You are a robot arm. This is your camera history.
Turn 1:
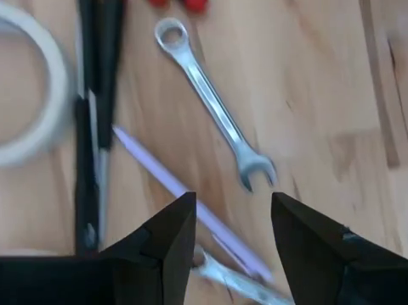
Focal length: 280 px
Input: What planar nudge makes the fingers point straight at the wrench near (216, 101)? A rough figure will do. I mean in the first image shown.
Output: 0 inches left; 1 inch up.
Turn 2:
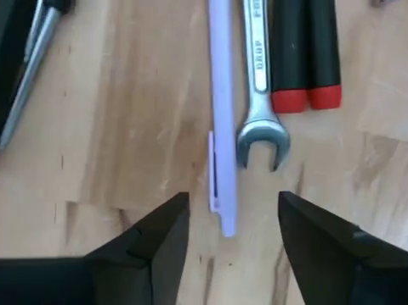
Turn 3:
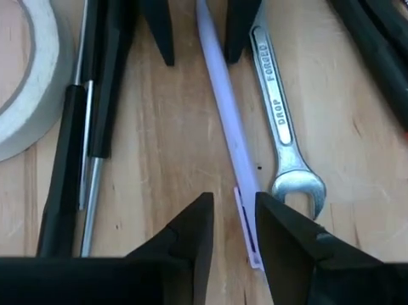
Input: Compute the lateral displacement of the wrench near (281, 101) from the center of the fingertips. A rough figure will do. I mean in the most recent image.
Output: 1 inch right.
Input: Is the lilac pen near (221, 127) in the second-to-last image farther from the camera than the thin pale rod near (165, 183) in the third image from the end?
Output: No.
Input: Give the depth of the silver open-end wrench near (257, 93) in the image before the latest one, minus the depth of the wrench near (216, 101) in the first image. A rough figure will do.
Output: -2 inches.
